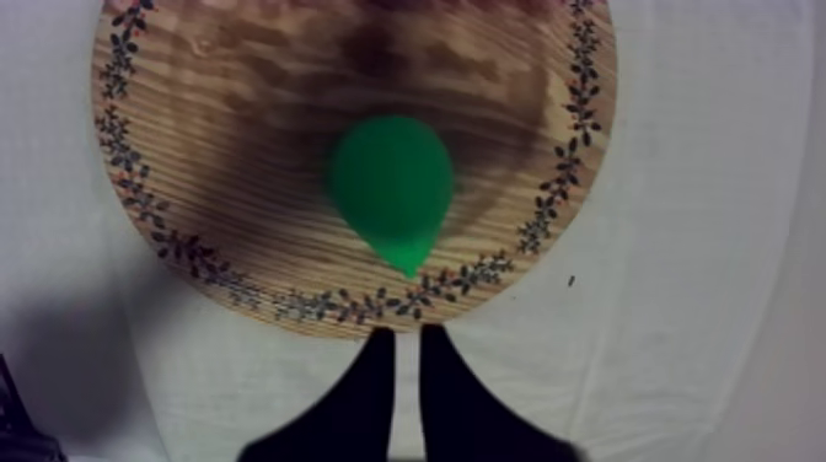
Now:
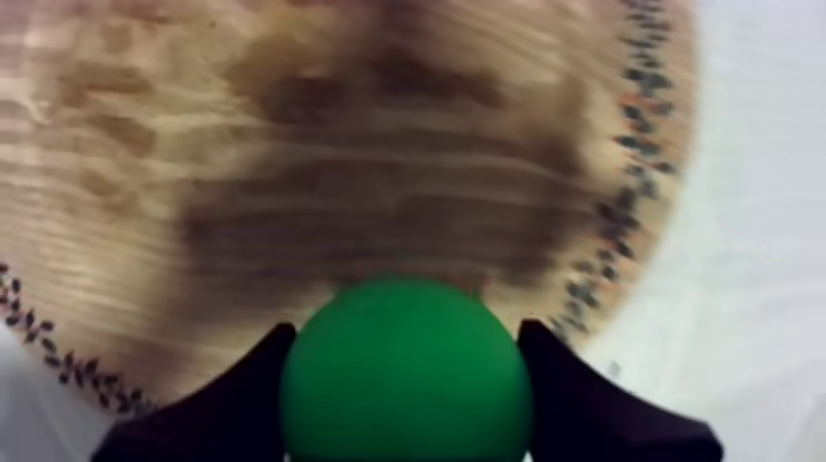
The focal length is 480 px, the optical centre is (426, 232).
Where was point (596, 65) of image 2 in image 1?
[554, 61]
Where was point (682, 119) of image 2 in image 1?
[607, 98]
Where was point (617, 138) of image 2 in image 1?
[565, 105]
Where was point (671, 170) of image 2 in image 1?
[600, 128]
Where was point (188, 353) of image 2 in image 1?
[274, 231]
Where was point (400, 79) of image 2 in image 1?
[441, 59]
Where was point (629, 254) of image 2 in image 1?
[576, 182]
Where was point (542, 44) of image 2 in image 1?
[523, 47]
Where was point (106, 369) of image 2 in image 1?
[202, 244]
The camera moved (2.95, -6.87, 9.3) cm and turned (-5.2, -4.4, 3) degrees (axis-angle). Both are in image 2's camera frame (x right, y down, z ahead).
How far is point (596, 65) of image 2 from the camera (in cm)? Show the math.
In image 1: (554, 61)
Lens distortion: too large to triangulate
Estimated depth ≈ 14.5 cm
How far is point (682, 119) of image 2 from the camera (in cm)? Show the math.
In image 1: (607, 98)
Lens distortion: too large to triangulate
Estimated depth ≈ 15.3 cm
